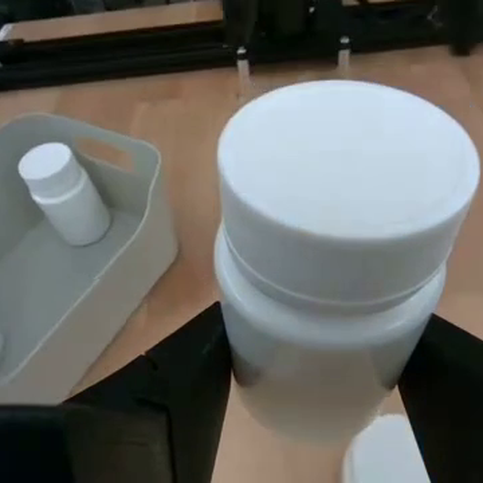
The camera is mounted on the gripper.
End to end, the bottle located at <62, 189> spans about 3.0 in.
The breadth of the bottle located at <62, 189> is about 1.5 in.
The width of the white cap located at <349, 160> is 1.3 in.
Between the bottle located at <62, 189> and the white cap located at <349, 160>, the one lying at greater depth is the bottle.
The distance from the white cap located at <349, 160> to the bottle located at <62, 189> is 10.7 in.
